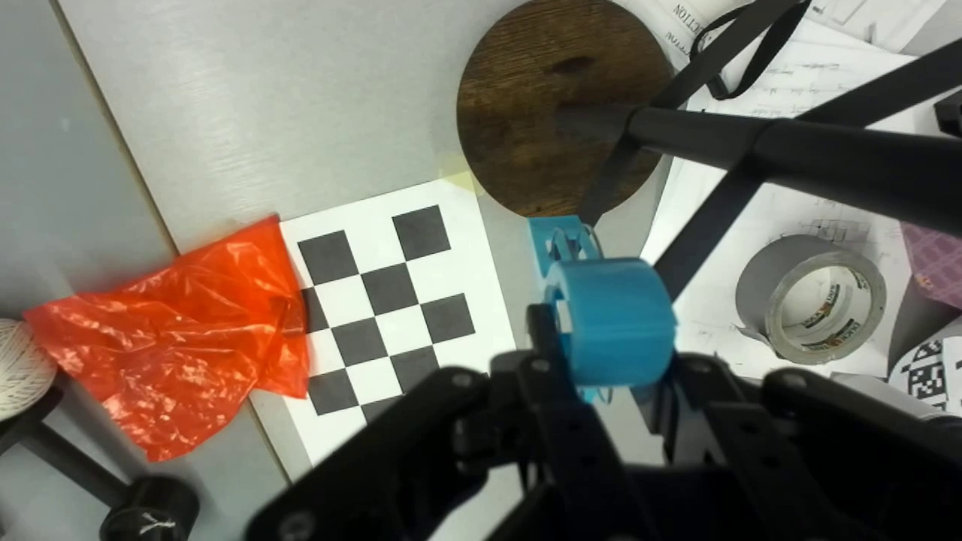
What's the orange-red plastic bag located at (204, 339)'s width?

Approx. 18.4 centimetres.

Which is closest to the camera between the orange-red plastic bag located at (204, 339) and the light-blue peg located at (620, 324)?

The light-blue peg.

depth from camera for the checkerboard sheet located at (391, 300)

Approx. 47.3 centimetres.

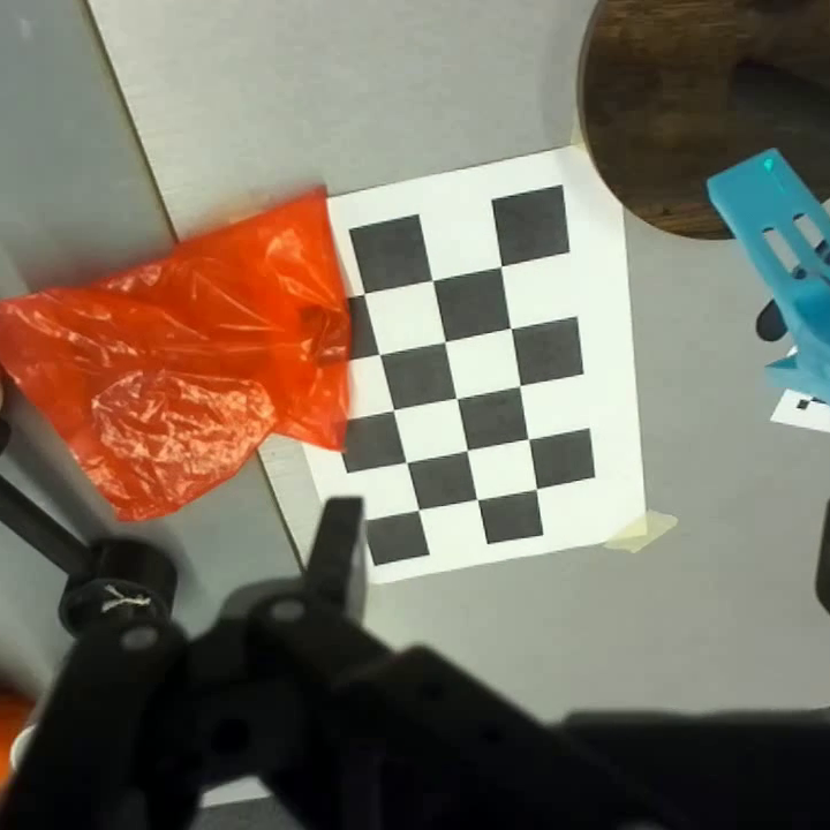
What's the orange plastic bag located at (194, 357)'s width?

Approx. 18.3 centimetres.

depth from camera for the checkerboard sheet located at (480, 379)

Approx. 52.2 centimetres.

